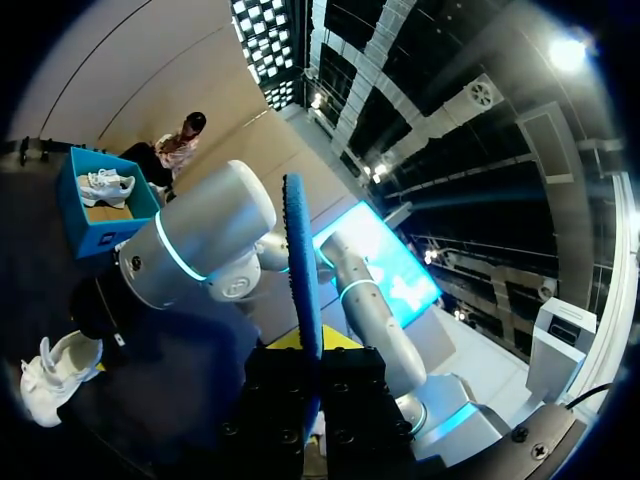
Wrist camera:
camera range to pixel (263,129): 2.34 m.
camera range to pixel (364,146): 5.98 m.
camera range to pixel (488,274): 4.49 m.
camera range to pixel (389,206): 7.12 m.
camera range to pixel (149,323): 0.43 m.
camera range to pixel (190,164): 2.32 m.
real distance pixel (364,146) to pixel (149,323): 6.72 m.
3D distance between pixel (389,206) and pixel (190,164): 6.41 m.
